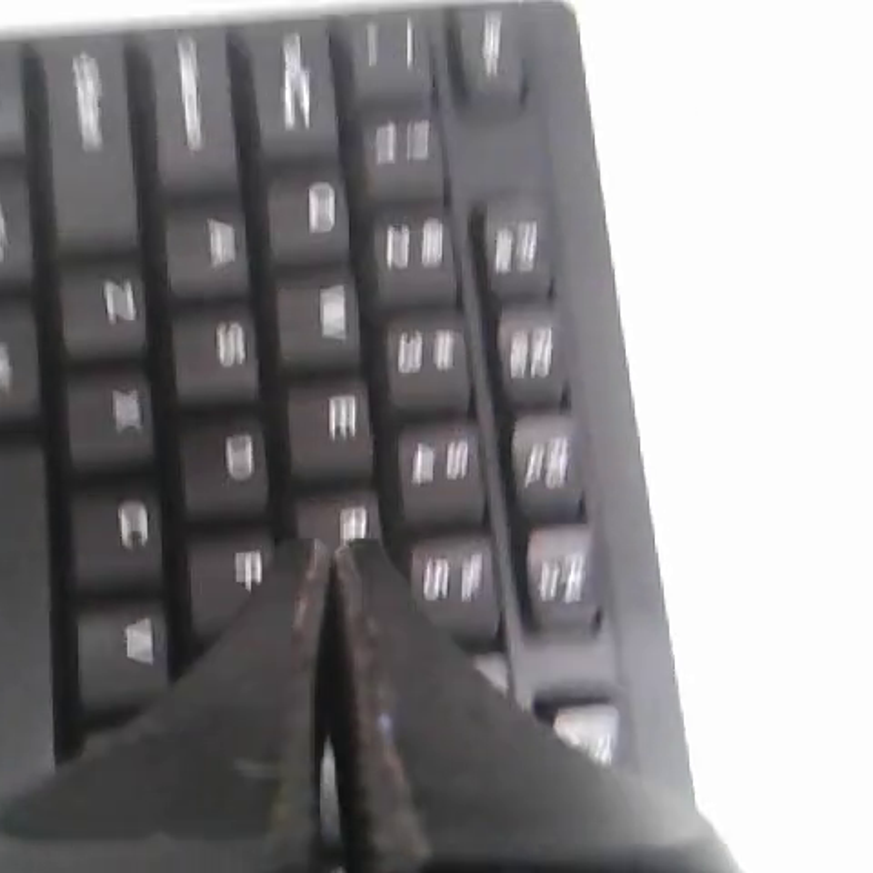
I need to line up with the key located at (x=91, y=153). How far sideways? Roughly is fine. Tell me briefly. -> It comes to 4 cm left.
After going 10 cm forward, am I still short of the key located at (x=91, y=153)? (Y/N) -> N
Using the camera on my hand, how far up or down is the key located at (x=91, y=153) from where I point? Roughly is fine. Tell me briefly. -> Jog 6 cm up.
